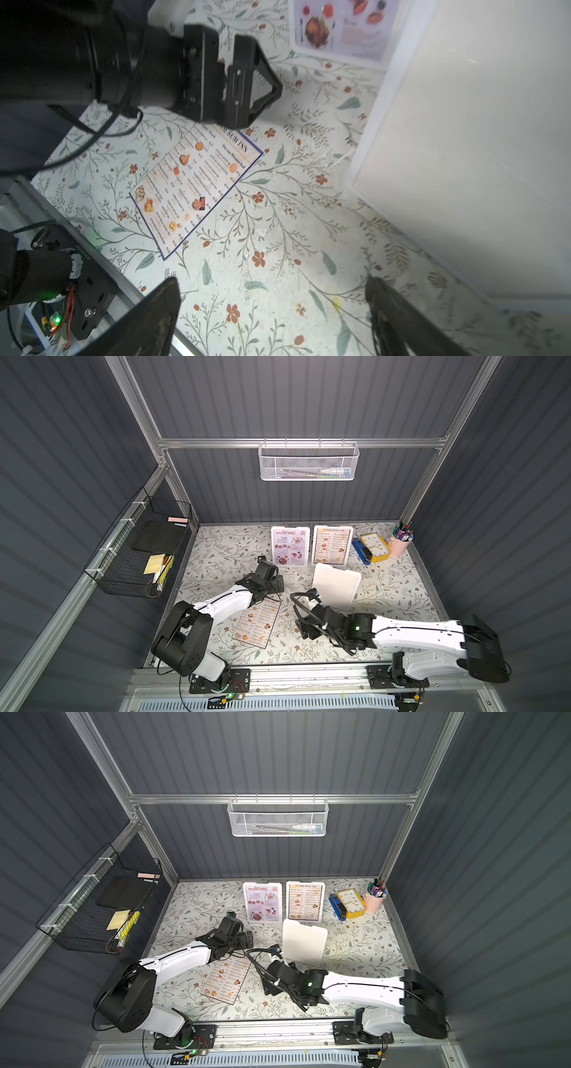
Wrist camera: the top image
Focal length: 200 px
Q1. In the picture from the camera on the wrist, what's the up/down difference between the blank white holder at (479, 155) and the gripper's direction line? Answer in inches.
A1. Up by 1.7in

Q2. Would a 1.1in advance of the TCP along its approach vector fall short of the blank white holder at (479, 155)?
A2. Yep

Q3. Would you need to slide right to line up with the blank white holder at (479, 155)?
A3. Yep

